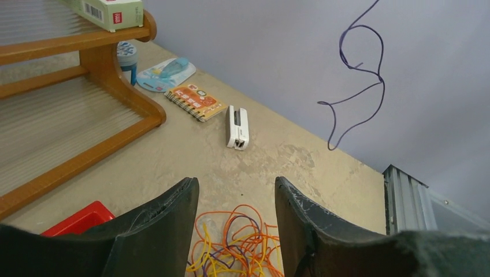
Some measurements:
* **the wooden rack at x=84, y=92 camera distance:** 428 millimeters.
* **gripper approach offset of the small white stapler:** 283 millimeters.
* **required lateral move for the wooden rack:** Left.
